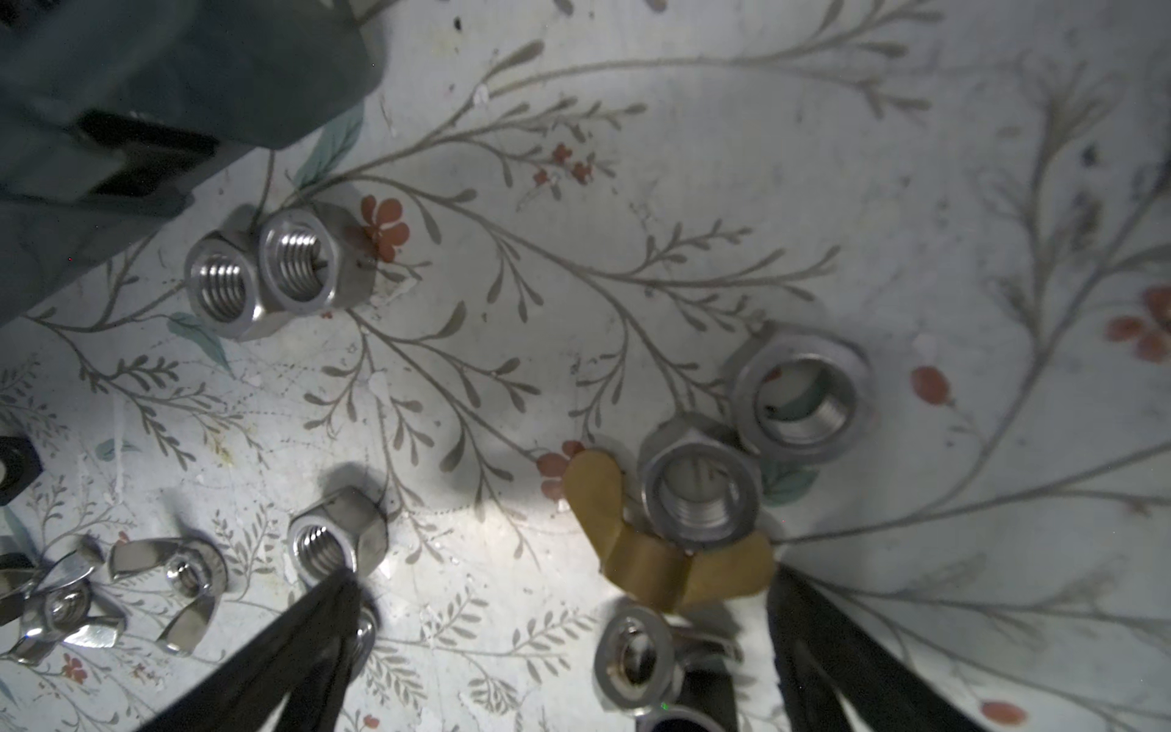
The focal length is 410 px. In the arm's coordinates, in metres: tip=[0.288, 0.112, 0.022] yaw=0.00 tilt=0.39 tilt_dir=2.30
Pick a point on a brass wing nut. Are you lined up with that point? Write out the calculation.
Brass wing nut: at (666, 558)
Going straight down, the gripper lands at: (573, 552)
Offset right in the image ≈ 0.023 m
Offset up in the image ≈ 0.011 m
Image right, in the arm's axes = (cos(yaw), sin(yaw)) = (cos(0.00), sin(0.00)) = (1.000, 0.000)
Image up, in the arm's axes = (-sin(yaw), cos(yaw)) = (0.000, 1.000)
Move = offset right × image right + offset up × image up = 0.023 × (1.000, 0.000) + 0.011 × (0.000, 1.000) = (0.023, 0.011) m
New position = tip + move = (0.288, 0.112) + (0.023, 0.011) = (0.311, 0.123) m
Length of the move = √(0.023² + 0.011²) = 0.025 m
Lined up (within 0.02 m)? 0.025 ≥ 0.02, so no
